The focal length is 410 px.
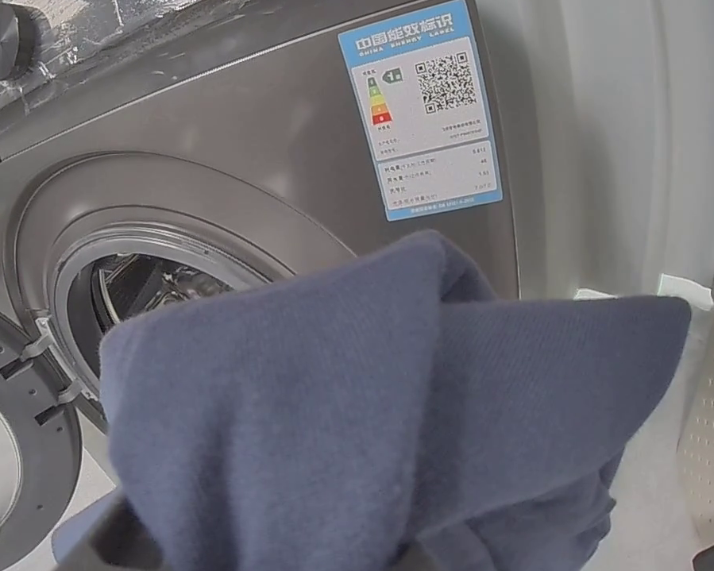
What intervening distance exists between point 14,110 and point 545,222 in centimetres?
85.7

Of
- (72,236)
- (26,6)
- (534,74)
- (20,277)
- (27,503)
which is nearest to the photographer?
(26,6)

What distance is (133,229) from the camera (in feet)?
0.93

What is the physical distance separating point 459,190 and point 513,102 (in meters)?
0.59

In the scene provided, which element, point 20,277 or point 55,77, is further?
point 20,277

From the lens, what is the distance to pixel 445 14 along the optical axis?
0.580 feet

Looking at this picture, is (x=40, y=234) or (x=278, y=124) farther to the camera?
(x=40, y=234)

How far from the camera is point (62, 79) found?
20.4 cm

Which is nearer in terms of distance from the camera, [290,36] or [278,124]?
[290,36]

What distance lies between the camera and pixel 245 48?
19.3cm

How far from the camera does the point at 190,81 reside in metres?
0.21

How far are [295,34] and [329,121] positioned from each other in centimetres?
5.1

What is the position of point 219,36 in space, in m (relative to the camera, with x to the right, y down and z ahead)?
(-0.070, -0.135, 0.189)

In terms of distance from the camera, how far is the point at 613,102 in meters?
0.71

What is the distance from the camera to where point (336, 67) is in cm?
19.6

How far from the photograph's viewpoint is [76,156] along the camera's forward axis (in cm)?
24.7

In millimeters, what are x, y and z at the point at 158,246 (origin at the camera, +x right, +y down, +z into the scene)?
(-147, -26, 285)

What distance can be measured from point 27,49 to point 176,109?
12.4 centimetres

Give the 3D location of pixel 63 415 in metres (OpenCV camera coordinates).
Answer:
(-0.340, 0.178, 0.420)

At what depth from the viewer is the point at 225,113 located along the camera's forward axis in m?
0.22

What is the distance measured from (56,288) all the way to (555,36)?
0.87m

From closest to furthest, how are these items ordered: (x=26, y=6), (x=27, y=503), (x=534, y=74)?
(x=26, y=6), (x=27, y=503), (x=534, y=74)

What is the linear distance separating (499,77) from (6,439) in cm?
93.0
